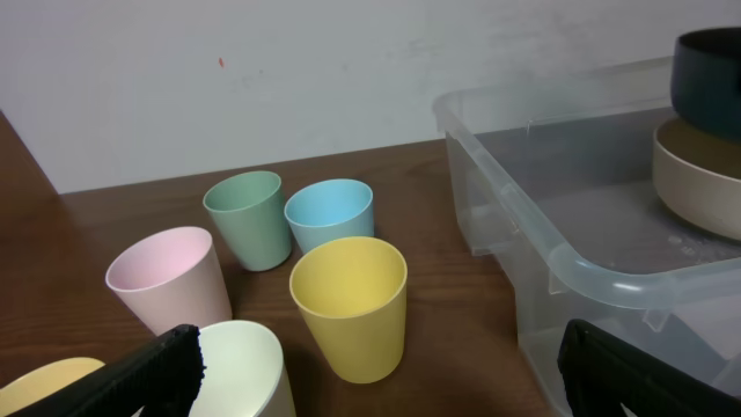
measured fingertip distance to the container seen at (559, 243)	11.3 centimeters
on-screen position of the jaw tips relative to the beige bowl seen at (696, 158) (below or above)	below
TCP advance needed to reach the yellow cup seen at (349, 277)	16.2 centimeters
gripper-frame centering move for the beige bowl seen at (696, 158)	right 27.3 centimeters, down 2.7 centimeters
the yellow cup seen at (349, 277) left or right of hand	left
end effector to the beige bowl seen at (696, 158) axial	23.1 centimeters
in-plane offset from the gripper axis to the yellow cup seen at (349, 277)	left 1.8 centimeters, down 9.9 centimeters
